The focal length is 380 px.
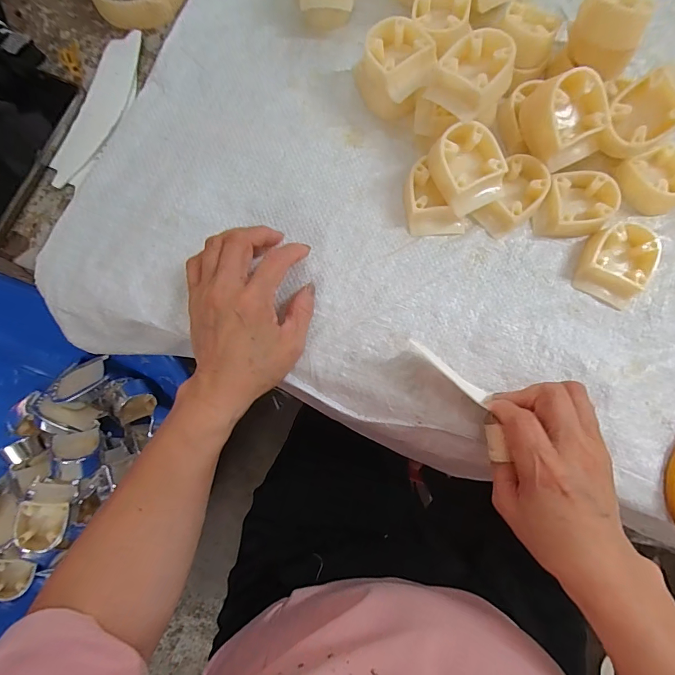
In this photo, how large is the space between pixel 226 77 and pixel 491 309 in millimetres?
310

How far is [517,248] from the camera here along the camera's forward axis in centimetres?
31.2

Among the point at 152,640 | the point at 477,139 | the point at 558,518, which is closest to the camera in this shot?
the point at 558,518

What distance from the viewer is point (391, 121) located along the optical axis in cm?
32.9

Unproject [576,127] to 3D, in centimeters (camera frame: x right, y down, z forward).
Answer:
(18.5, -16.2, 29.3)

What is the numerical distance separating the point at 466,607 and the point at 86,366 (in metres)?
0.470

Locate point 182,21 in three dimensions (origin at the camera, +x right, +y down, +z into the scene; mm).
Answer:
(-143, -291, 350)

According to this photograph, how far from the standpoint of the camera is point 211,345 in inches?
10.23

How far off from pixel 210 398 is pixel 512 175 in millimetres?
291

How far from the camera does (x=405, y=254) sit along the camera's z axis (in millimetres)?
308

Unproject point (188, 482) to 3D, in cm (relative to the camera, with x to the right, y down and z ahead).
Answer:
(-10.0, 9.7, 25.3)

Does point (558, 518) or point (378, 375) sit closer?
point (558, 518)

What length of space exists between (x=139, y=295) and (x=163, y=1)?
27.6cm

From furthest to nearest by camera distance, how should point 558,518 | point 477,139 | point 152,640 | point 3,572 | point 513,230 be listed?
point 3,572, point 513,230, point 477,139, point 152,640, point 558,518

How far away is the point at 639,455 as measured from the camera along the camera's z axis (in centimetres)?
28.0

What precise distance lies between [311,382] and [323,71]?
279 millimetres

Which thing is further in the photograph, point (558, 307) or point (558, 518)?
point (558, 307)

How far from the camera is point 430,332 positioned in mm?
297

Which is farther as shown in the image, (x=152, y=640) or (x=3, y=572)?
(x=3, y=572)

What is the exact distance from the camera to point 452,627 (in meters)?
0.243

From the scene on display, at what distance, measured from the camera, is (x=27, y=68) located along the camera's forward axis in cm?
33.8

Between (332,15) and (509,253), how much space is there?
271 millimetres

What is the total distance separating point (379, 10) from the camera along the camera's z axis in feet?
1.149
